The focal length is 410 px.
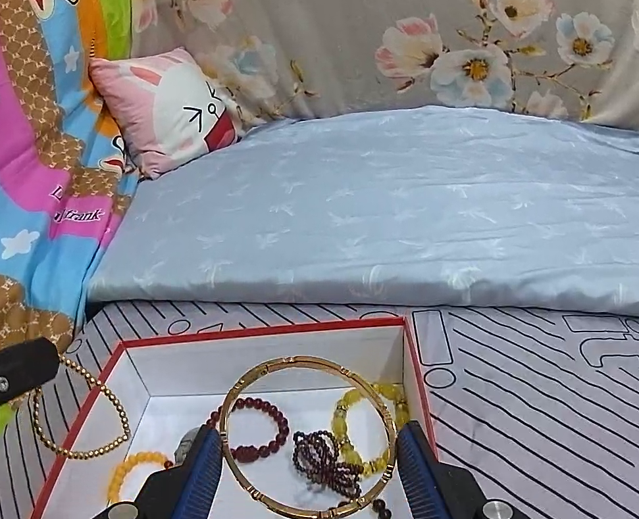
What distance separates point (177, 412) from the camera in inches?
12.19

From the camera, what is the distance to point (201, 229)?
0.56 metres

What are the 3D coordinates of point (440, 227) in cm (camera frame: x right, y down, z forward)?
(14.5, -4.2, 47.8)

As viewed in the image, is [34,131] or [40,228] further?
[34,131]

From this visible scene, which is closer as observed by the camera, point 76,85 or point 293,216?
point 293,216

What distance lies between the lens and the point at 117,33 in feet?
2.79

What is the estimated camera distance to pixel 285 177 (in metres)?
0.71

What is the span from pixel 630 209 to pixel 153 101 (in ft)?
3.25

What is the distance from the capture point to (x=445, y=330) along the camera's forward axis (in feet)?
1.19

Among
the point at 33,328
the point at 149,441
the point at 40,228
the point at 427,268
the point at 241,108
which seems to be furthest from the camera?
the point at 241,108

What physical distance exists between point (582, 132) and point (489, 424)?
0.98m

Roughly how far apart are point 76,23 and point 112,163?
1.176 ft

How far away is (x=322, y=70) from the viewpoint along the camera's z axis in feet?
3.42

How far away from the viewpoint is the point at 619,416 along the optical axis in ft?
0.78

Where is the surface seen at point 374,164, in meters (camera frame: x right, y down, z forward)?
(0.100, -0.179, 0.740)

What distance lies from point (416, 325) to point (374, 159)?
46.9cm

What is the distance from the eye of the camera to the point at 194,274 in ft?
1.47

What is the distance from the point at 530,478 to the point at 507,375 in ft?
0.33

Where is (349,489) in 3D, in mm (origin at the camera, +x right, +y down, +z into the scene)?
(20, 144, 228)

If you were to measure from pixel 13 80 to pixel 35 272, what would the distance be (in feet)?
1.27

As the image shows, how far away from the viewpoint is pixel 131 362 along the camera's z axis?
31.0 cm

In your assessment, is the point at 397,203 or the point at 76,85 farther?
the point at 76,85

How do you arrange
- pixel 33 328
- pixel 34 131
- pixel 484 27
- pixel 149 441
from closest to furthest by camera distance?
pixel 149 441
pixel 33 328
pixel 34 131
pixel 484 27
